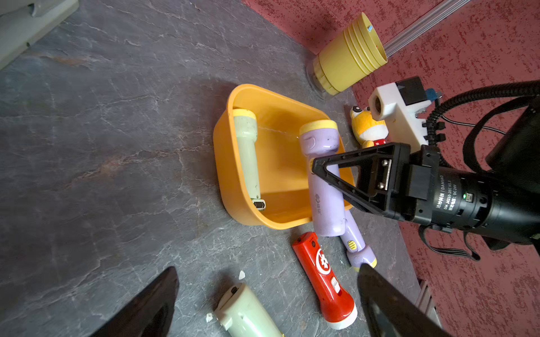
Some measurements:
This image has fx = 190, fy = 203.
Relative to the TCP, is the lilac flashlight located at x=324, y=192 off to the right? yes
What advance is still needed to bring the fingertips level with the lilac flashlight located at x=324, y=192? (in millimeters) about 110 millimeters
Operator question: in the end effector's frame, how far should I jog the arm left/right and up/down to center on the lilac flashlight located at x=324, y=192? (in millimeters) 62 millimeters right, 28 millimeters down
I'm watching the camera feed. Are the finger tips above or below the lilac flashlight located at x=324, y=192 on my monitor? below
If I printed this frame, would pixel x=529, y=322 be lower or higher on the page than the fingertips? lower
